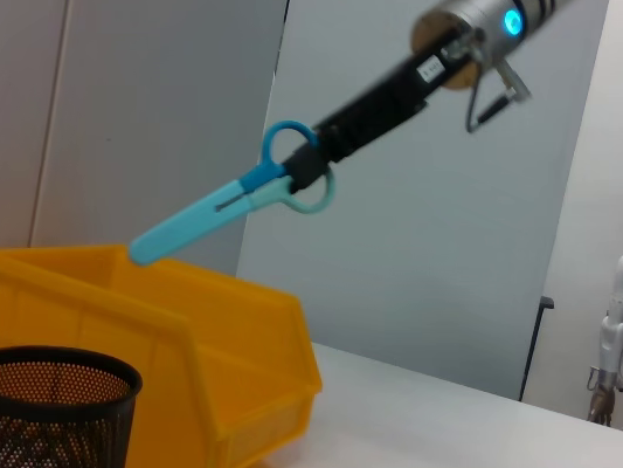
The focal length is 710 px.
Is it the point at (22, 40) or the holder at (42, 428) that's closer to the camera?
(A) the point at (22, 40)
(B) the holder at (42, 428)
(B) the holder at (42, 428)
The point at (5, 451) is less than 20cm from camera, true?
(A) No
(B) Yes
(A) No
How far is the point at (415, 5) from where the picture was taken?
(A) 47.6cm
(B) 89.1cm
(B) 89.1cm
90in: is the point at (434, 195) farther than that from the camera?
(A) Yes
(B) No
(B) No
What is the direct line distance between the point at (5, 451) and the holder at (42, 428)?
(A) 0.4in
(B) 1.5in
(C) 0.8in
(C) 0.8in
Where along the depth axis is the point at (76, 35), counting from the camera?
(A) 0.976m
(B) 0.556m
(B) 0.556m
